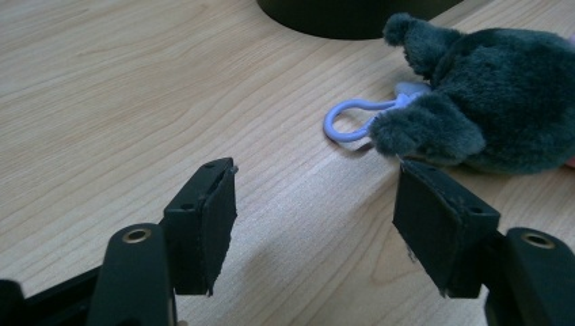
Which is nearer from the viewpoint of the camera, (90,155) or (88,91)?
(90,155)

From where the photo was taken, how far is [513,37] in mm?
119

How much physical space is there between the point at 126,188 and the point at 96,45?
0.129 metres

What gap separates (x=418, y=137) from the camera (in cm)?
10.8

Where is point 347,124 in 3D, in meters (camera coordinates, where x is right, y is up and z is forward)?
(0.032, 0.021, 0.158)

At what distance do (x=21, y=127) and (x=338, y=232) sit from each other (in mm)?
183

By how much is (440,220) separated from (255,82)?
5.35 inches

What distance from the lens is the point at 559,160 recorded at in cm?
11.0

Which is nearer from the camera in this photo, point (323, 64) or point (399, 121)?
point (399, 121)

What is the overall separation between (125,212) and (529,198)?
182 millimetres

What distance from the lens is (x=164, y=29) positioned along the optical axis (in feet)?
0.703

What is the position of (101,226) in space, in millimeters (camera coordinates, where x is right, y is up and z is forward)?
(-83, -28, 130)

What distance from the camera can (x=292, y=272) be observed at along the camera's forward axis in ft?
0.382

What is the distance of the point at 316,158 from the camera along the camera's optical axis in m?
0.146

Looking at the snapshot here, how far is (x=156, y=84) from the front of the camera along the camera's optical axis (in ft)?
0.593

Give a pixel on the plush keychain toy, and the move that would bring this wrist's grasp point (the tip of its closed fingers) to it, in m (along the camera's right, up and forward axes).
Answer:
(468,101), offset (0.060, 0.031, -0.001)

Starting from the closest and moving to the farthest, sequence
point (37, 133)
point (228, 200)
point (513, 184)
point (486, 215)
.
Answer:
1. point (486, 215)
2. point (228, 200)
3. point (513, 184)
4. point (37, 133)

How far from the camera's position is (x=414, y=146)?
0.353 feet
